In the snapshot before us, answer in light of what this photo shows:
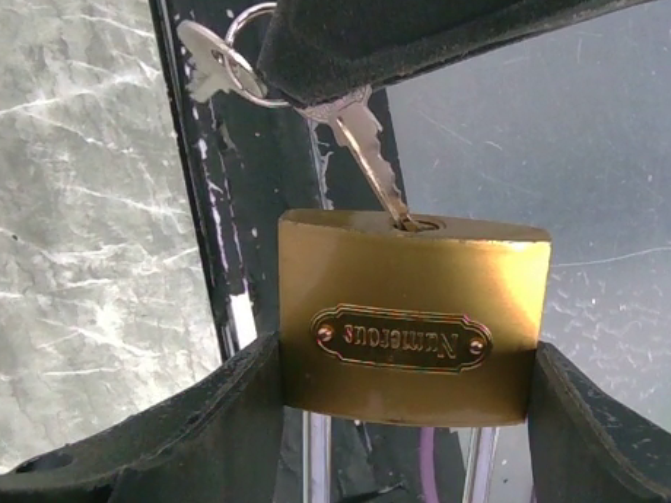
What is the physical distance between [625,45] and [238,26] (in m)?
0.317

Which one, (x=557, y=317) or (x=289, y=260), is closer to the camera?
(x=289, y=260)

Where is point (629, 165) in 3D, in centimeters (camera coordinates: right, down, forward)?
(23.7, -7.0, 48.2)

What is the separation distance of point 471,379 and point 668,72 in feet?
1.622

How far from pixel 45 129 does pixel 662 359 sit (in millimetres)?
461

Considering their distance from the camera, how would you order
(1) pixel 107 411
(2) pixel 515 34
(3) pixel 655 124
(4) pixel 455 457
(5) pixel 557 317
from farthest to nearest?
(3) pixel 655 124 > (5) pixel 557 317 > (4) pixel 455 457 > (1) pixel 107 411 > (2) pixel 515 34

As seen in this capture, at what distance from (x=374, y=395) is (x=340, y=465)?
0.248 meters

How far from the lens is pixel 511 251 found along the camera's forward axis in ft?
0.407

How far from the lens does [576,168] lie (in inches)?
17.94

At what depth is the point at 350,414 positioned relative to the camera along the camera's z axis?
0.140m

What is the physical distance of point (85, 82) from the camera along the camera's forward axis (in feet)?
1.074

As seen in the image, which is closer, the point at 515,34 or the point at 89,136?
the point at 515,34

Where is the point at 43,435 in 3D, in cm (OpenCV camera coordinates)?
(-13.2, 8.5, 31.0)

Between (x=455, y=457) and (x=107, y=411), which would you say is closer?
(x=107, y=411)

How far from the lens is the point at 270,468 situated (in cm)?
12.2

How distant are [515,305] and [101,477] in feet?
0.278

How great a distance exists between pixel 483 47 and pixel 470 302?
5.1cm

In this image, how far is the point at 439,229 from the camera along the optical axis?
0.130 m

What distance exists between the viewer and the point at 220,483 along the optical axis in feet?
0.314

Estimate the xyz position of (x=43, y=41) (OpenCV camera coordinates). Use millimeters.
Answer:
(-133, -97, 322)

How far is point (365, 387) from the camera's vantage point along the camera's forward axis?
13.7 cm

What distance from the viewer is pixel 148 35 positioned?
0.341 metres

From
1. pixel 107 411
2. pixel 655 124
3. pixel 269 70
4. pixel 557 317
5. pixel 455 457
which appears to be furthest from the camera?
pixel 655 124
